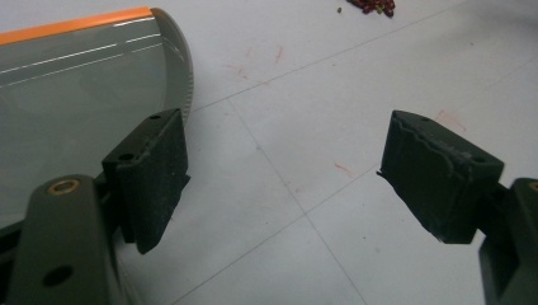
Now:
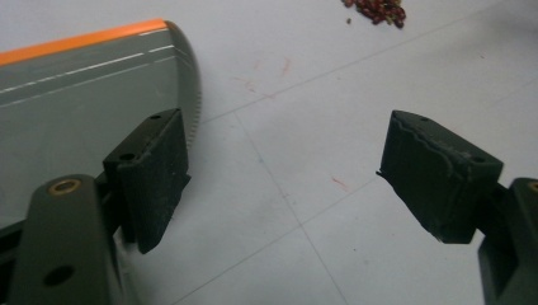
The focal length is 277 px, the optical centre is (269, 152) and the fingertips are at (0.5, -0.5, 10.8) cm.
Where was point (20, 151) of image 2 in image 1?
out of view
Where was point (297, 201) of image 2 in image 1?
[300, 189]
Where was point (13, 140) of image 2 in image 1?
out of view
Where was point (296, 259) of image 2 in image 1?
[303, 251]
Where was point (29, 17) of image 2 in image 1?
out of view
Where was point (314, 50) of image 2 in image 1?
[306, 37]
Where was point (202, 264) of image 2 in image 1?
[201, 260]
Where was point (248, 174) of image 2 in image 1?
[245, 162]
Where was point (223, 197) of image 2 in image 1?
[221, 187]
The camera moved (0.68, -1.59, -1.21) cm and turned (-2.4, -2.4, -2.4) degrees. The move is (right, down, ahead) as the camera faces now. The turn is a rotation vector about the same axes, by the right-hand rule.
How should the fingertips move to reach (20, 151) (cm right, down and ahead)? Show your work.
Match in image 1: out of view, so can't triangulate
Estimated depth ≈ 16.3 cm
Right of the camera ≈ -14.8 cm
Down from the camera ≈ -0.1 cm
Offset = (right, down, depth) - fingertips = (-14.8, -0.1, 16.3) - (0.5, -0.5, 10.8) = (-15.3, 0.4, 5.5) cm
Between the fingers? no
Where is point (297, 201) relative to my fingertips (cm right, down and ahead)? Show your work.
Match in image 1: (300, 189)
Lens distortion: small
Corrected for the turn = (300, 189) rotated by (2.4, 2.4, 2.4) degrees = (310, 179)
Parallax in y = 179 - 201 = -22 px
Pixels from centre = 179 - 152 = 27 px
Depth = (focal length · move down - pixels from centre · move ahead) / parallax = (277 · (-1.59) - 27 · (-1.21)) / (-22) = (-440.43 - (-32.67)) / (-22) = -407.76 / (-22) = 18.5 cm
Right of the camera = (x - centre x) · depth / focal length = (297 - 269) · 18.5 / 277 = 1.9 cm
Down from the camera = (y - centre y) · depth / focal length = (201 - 152) · 18.5 / 277 = 3.3 cm
Offset = (right, down, depth) - fingertips = (1.9, 3.3, 18.5) - (0.5, -0.5, 10.8) = (1.4, 3.8, 7.7) cm
Between the fingers? no
